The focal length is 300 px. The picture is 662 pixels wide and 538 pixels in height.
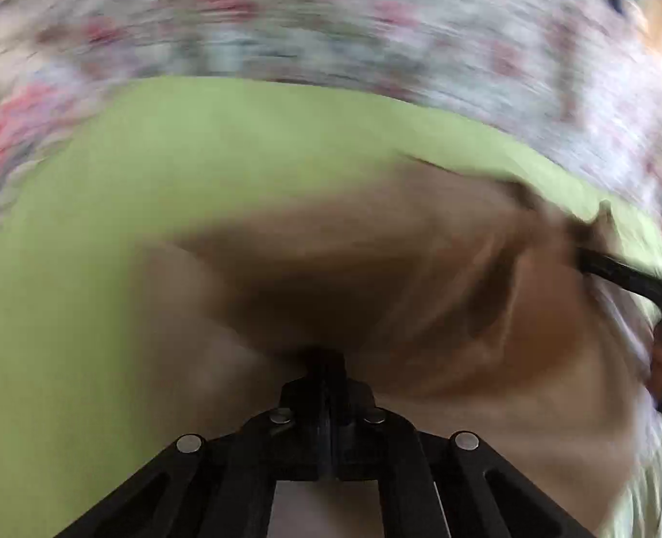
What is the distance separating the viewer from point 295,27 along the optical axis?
0.639 feet

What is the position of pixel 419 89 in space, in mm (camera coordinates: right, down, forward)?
(93, -188, 260)

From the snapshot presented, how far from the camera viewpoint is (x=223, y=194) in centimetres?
15.5

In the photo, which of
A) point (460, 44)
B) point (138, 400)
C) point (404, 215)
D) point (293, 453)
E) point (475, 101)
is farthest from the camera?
point (475, 101)

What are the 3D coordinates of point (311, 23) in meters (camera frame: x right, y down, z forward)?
(-0.015, -0.211, 0.190)

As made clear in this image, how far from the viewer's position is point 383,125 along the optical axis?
223mm

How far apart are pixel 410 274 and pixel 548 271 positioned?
0.129 metres

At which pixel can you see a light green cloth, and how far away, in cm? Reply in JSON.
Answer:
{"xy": [86, 269], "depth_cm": 11.3}

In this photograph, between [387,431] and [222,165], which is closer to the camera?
[387,431]

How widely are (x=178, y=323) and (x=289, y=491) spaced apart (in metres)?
0.084

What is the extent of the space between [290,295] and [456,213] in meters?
0.127

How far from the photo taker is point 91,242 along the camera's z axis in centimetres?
11.9

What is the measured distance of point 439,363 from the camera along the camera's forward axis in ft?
0.434

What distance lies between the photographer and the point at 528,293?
0.167 m

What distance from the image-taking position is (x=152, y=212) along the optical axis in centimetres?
13.7

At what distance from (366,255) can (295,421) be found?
9.6 cm

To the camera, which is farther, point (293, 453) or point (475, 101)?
point (475, 101)

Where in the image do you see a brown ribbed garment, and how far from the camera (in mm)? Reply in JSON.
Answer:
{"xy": [424, 269], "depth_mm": 157}

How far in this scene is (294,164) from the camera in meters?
0.178
